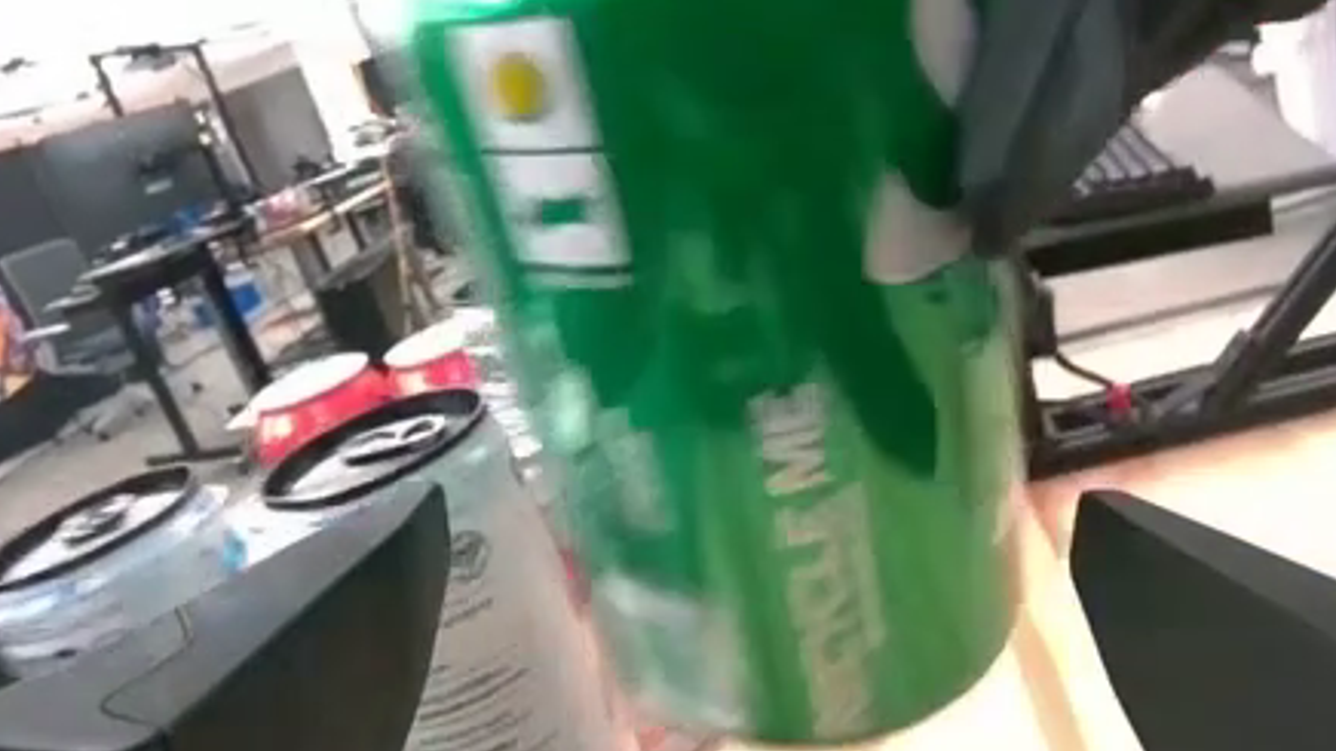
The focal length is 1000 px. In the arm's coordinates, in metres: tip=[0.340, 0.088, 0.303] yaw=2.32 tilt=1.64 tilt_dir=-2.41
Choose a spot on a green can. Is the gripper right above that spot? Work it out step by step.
Green can: pixel (727, 317)
Going straight down, the gripper lands at: (793, 609)
Error right in the image ≈ 0.004 m
Error up in the image ≈ -0.012 m (as if seen from straight overhead; perspective puts the point's pixel above the landing spot)
Image right, in the arm's axes = (cos(yaw), sin(yaw)) = (cos(2.32), sin(2.32)) = (-0.681, 0.732)
Image up, in the arm's axes = (-sin(yaw), cos(yaw)) = (-0.732, -0.681)
Move = error right × image right + error up × image up = 0.004 × (-0.681, 0.732) + (-0.012) × (-0.732, -0.681) = (0.006, 0.011) m
New position = tip + move = (0.340, 0.088) + (0.006, 0.011) = (0.346, 0.099) m
Length of the move = √(0.006² + 0.011²) = 0.013 m
Lined up (within 0.02 m)? 0.013 < 0.02, so yes
